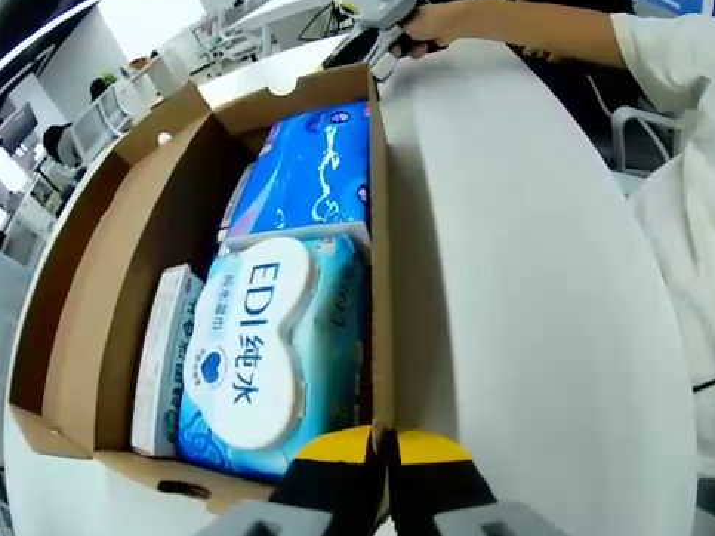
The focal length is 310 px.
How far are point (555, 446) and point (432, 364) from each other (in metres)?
0.092

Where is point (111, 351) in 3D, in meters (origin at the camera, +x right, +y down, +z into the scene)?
(-0.144, 0.044, 0.135)

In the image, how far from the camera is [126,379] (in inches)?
5.50

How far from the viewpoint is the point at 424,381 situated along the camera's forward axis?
172 millimetres

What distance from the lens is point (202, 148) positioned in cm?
23.6

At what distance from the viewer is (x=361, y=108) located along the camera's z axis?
0.230 metres

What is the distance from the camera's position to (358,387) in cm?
15.8

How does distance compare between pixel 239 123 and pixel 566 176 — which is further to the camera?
pixel 239 123

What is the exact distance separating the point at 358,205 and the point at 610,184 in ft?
0.761

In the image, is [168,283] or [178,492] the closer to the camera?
[178,492]

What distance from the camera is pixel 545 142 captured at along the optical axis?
0.247 meters

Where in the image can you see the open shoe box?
(102, 304)

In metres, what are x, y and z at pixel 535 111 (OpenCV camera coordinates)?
(0.192, -0.179, 0.275)

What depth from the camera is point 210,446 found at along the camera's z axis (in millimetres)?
126

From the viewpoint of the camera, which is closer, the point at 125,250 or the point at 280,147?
the point at 125,250

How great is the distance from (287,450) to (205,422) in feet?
0.169

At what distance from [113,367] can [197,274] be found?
101 mm

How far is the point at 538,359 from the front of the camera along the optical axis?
0.159 m
